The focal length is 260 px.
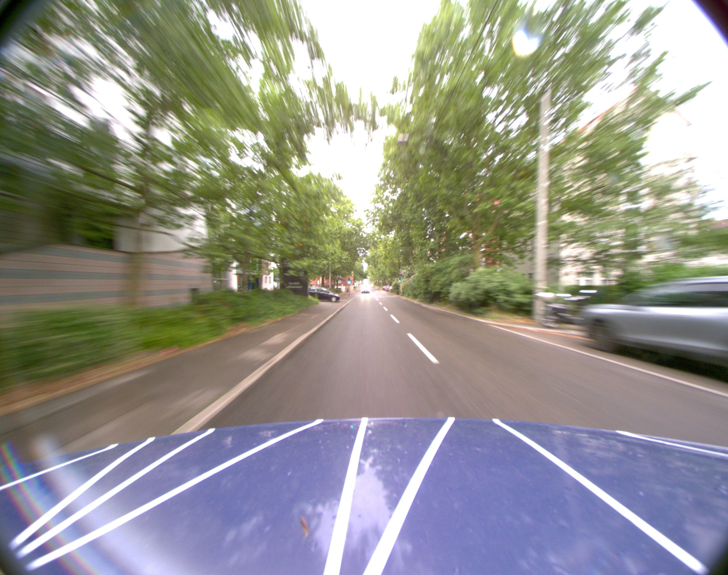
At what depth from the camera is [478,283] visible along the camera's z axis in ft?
37.6

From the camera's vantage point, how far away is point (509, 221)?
15.0m

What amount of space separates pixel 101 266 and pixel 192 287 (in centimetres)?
537

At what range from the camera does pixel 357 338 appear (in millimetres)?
8385

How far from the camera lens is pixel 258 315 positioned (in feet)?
34.6

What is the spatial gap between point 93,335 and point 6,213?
2664mm

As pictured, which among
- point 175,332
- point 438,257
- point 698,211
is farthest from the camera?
point 438,257

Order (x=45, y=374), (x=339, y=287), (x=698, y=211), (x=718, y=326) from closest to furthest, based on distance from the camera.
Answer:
(x=718, y=326), (x=45, y=374), (x=698, y=211), (x=339, y=287)

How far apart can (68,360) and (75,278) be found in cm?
804

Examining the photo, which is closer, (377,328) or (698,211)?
(377,328)

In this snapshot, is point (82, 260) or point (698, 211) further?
point (698, 211)

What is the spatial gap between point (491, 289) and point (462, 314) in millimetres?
3187

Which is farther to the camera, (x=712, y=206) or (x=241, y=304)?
(x=712, y=206)

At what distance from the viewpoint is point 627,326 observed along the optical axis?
5.26m

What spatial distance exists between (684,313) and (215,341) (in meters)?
10.4

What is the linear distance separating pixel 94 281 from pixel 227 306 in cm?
579

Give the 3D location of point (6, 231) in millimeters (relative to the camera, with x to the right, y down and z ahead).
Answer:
(-12968, -2116, 9221)

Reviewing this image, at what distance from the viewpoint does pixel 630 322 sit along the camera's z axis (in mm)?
5160

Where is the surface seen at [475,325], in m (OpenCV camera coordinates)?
(4.52, 1.43, 10.51)

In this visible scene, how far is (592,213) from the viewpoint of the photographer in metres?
13.3

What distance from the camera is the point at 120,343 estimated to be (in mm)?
4615

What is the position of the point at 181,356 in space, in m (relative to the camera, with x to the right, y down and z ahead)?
(-4.28, 1.53, 5.95)

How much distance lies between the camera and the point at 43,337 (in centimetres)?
370
